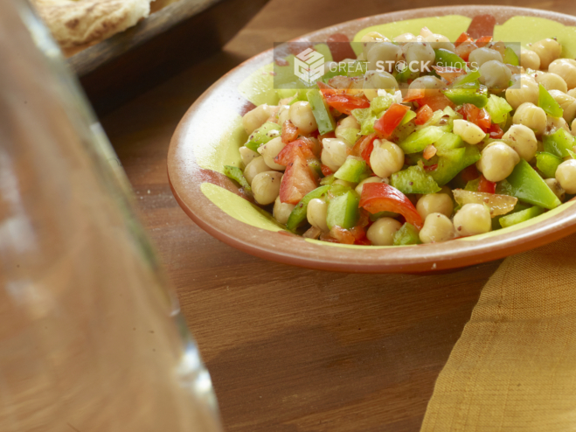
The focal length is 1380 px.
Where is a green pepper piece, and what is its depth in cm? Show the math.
Location: (528, 187)
Endpoints: (507, 177), (560, 204)
Size in pixels = √((560 - 507)² + (204 - 177)²) = 59 px
True size ≈ 2.2 cm
Depth = focal length × true size / size in pixels = 1380 × 2.2 / 59 = 51.5 cm
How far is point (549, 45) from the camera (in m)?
0.613
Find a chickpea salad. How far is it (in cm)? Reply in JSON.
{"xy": [427, 142], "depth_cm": 54.3}
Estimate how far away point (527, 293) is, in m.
0.502
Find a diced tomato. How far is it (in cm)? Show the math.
Location: (298, 168)
Endpoints: (292, 202), (304, 137)
Size in pixels = √((304 - 292)² + (202 - 137)²) = 66 px
True size ≈ 2.6 cm
Depth = focal length × true size / size in pixels = 1380 × 2.6 / 66 = 54.4 cm
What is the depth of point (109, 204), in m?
0.311
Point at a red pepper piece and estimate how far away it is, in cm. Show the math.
Location: (389, 202)
Endpoints: (363, 191), (422, 218)
Size in pixels = √((422 - 363)² + (218 - 191)²) = 65 px
True size ≈ 2.5 cm
Depth = focal length × true size / size in pixels = 1380 × 2.5 / 65 = 53.1 cm
